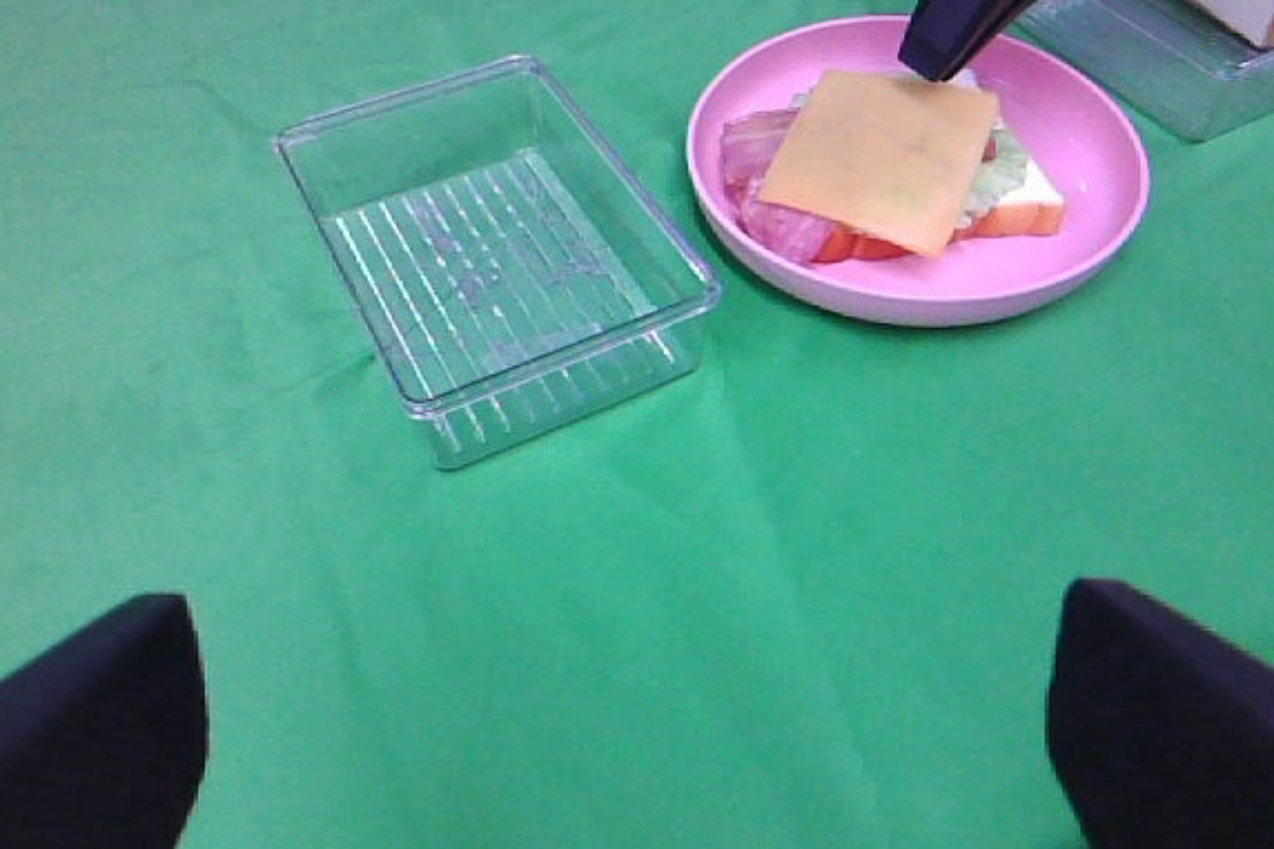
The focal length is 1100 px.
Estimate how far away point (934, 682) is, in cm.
37.7
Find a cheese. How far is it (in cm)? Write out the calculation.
Pixel: (878, 157)
Opposite edges: (796, 119), (971, 178)
Size in pixels = √((971 − 796)² + (178 − 119)²) = 185 px
Physical size ≈ 8.5 cm
Depth = focal length × physical size ÷ size in pixels = 1100 × 8.5 ÷ 185 = 50.5 cm
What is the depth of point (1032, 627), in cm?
38.9
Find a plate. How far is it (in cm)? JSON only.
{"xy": [987, 279], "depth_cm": 49.5}
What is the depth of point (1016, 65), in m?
0.564
